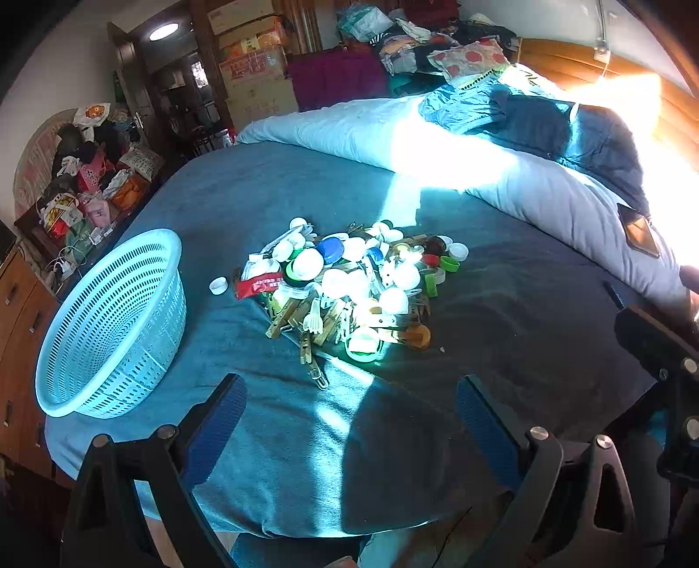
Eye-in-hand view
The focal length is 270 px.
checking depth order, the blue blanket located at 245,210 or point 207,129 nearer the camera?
the blue blanket located at 245,210

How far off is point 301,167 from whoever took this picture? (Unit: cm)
68.8cm

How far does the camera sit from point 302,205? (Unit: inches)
21.2in

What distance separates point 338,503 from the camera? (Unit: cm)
18.9cm

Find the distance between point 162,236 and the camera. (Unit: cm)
33.5cm

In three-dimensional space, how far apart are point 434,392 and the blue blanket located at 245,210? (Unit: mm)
549mm

